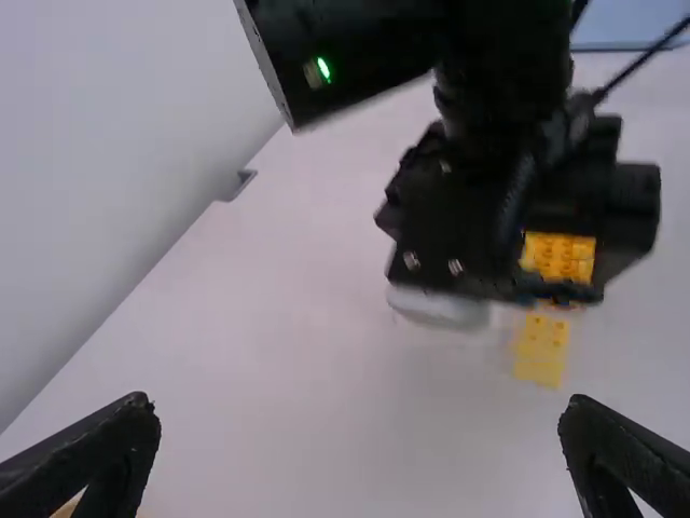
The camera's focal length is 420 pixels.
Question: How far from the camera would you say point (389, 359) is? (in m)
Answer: 0.351

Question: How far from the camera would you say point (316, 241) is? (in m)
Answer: 0.466

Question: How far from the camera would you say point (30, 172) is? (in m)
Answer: 0.398

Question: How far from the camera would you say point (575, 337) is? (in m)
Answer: 0.326

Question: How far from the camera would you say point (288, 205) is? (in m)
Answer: 0.520

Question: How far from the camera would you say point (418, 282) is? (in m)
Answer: 0.172

